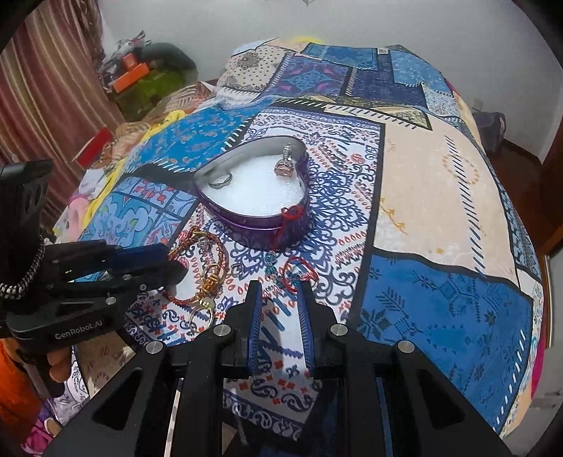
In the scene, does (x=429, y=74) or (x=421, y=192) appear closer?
(x=421, y=192)

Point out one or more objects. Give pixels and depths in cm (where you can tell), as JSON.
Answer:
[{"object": "pink stone", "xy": [285, 166], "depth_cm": 17.7}, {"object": "small red cord bracelet", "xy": [297, 273]}, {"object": "plain silver ring", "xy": [221, 180]}]

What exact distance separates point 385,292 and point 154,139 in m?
0.400

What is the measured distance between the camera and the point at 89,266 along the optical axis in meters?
0.126

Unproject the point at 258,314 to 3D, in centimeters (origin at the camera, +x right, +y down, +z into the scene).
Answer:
(-1.0, 3.8, 9.3)

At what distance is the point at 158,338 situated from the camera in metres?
0.121

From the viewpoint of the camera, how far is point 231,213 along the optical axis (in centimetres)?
14.0

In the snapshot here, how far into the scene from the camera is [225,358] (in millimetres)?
65

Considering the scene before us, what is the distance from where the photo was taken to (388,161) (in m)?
0.207

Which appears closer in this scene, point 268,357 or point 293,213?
point 268,357

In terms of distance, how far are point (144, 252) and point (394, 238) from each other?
19.4 centimetres

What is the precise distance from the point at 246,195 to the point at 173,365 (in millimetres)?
129

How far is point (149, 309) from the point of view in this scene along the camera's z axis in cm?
13.8

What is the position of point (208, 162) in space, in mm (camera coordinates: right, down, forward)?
(-64, -58, 181)

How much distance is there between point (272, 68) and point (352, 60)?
27.5cm

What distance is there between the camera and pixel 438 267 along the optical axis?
0.130 m

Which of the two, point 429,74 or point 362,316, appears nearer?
point 362,316

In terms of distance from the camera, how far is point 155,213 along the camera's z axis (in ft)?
0.674
